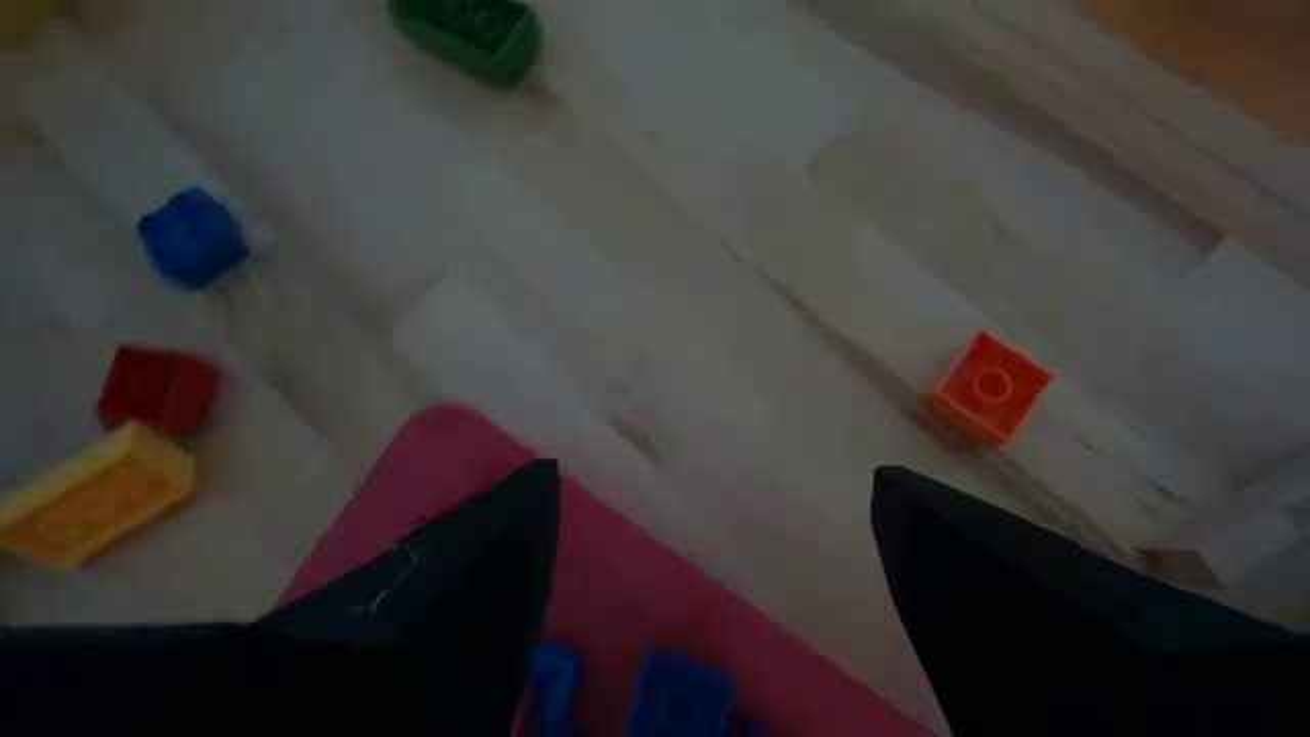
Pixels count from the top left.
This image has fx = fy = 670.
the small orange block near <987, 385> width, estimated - 3.2 cm
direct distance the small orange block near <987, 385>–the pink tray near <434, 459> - 19.9 cm
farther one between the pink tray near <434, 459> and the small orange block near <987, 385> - The small orange block
